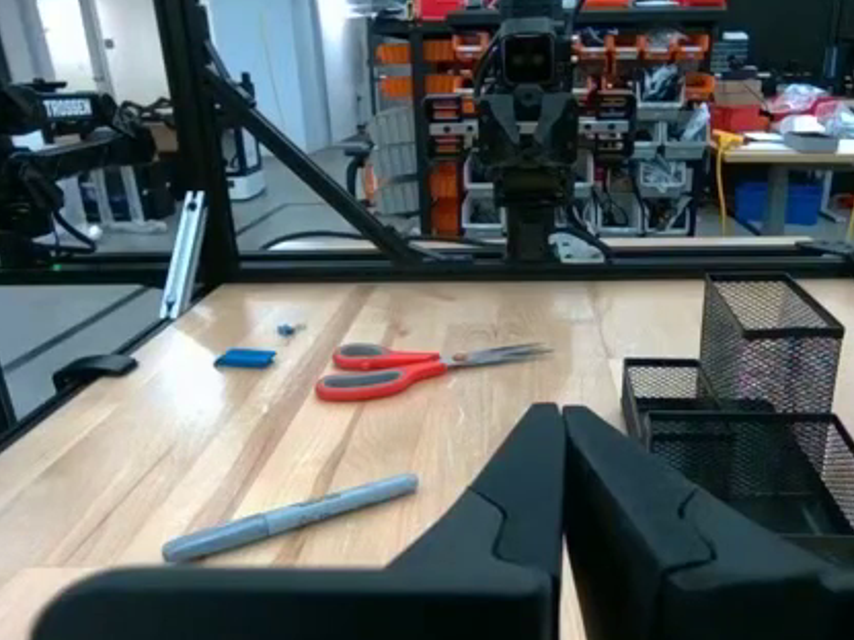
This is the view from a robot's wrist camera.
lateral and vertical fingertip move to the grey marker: 13.7cm left, 17.1cm down
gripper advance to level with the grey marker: 19.1cm
